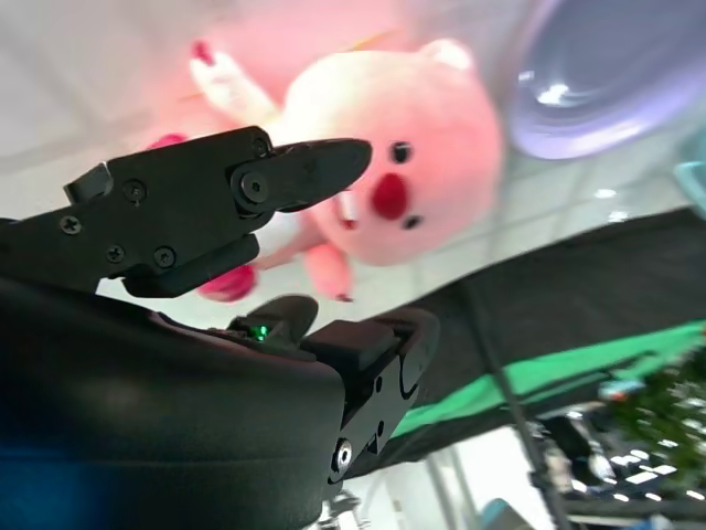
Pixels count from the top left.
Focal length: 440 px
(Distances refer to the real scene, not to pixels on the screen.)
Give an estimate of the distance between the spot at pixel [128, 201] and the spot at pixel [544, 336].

82.5cm.

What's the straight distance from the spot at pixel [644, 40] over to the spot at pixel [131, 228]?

34.6cm.

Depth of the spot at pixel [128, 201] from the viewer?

7.3cm.

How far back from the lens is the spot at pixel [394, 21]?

22.5cm.

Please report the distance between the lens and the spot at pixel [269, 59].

22.1cm.

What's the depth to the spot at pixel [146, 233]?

7.6cm.

